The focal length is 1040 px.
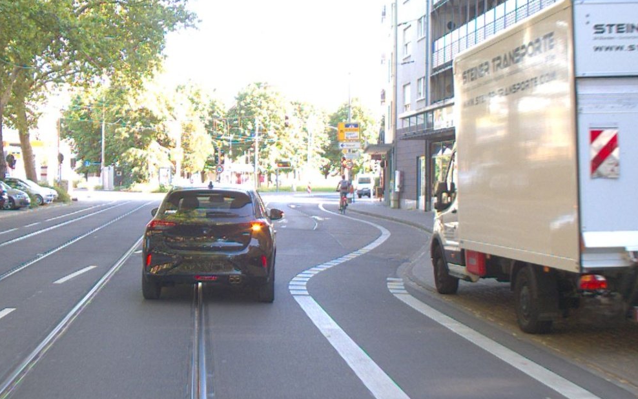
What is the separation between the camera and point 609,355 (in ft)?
31.8

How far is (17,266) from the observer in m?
17.8

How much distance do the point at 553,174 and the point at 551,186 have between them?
0.41ft

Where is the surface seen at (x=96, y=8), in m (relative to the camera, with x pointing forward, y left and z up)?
(51.11, 11.09, 9.06)

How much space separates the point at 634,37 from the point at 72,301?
7.18 metres

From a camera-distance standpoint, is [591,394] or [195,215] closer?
[591,394]

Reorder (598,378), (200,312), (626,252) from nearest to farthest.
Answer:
(598,378)
(626,252)
(200,312)

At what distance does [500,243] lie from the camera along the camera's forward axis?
12.1 metres

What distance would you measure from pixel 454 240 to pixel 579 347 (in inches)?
173

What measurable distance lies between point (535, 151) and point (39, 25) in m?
34.8

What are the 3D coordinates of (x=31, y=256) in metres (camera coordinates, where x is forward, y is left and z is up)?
(19.78, 5.53, -1.06)

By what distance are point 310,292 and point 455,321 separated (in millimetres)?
2935

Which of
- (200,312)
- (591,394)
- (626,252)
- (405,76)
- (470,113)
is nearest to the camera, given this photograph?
(591,394)

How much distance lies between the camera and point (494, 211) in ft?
40.2

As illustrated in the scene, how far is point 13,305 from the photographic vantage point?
1226cm

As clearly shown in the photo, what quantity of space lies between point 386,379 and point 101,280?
8.21 m

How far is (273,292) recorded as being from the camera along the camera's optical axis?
12.8m

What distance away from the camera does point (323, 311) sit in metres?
12.5

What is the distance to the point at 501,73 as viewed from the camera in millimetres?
11823

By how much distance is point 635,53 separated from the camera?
31.3 feet

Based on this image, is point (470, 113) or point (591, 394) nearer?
point (591, 394)

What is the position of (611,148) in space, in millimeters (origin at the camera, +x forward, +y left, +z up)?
(9469, -2572, 436)

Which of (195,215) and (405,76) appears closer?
(195,215)
